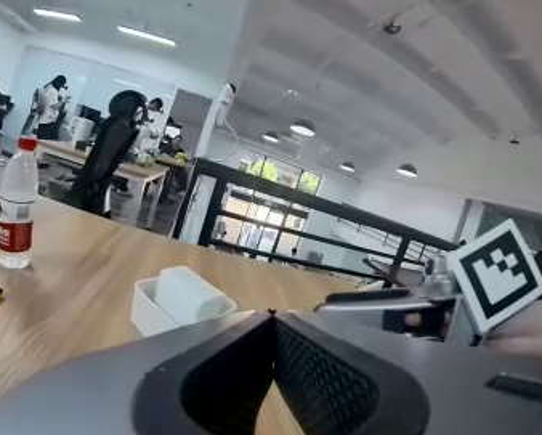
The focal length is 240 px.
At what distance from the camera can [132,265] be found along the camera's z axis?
49.9 cm

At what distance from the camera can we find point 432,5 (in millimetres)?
1803

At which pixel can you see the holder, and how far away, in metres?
[180,304], 0.332 metres

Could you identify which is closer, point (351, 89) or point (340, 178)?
point (351, 89)

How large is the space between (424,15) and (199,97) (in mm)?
4532

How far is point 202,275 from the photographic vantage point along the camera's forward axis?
590 mm

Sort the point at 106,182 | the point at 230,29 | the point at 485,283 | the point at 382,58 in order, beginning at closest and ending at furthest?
1. the point at 485,283
2. the point at 106,182
3. the point at 382,58
4. the point at 230,29

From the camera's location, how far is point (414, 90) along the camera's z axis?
3812mm

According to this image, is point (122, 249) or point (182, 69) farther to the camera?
point (182, 69)

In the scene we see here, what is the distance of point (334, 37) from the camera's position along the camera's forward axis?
3.244 m

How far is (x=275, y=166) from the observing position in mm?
5684

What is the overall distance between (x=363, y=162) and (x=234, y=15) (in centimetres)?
469.4

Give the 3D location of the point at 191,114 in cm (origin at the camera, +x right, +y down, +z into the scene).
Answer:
(-180.8, -230.1, 502.5)

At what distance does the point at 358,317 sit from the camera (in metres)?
0.187

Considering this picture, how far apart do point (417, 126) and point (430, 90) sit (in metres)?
1.314

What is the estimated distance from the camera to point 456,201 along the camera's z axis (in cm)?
485.7

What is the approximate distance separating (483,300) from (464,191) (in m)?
6.319

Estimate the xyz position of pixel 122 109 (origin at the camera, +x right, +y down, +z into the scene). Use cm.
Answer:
(-71.8, -50.5, 99.1)
